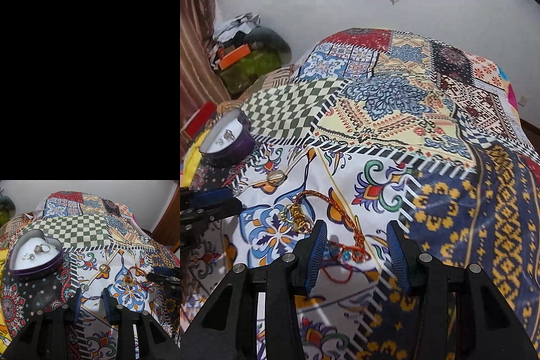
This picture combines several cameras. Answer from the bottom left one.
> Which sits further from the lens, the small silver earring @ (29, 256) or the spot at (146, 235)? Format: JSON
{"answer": "spot at (146, 235)"}
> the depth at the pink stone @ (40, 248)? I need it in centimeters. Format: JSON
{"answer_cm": 12.5}
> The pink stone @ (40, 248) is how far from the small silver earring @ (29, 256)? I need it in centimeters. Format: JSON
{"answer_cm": 2.4}
